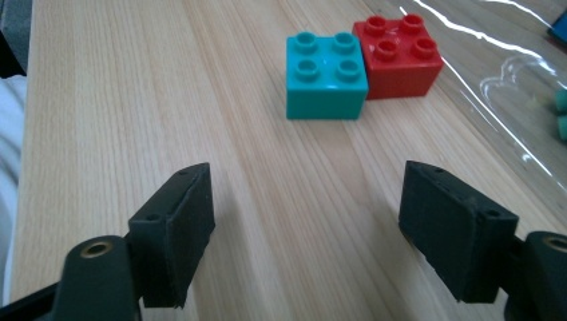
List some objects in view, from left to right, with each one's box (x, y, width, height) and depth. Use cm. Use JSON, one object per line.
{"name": "teal toy block", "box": [286, 32, 82, 87], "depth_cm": 11.3}
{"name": "red toy block", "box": [353, 15, 91, 84], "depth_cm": 11.9}
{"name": "clear plastic container", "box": [393, 0, 174, 222], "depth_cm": 14.0}

